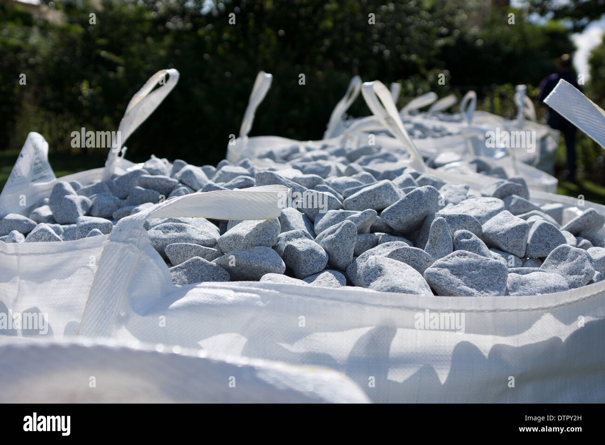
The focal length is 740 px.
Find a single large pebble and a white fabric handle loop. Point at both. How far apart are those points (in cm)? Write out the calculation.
Single large pebble: at (467, 275), depth ≈ 91.7 cm
White fabric handle loop: at (174, 207), depth ≈ 89.4 cm
Difference across the image ≈ 36.9 cm
Depth difference = 91.7 - 89.4 = 2.3 cm
Total distance = sqrt(difference across the image^2 + depth difference^2) = sqrt(36.9^2 + 2.3^2) = 37.0 cm
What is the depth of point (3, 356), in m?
0.658
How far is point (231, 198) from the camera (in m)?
0.916
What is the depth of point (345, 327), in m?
0.791
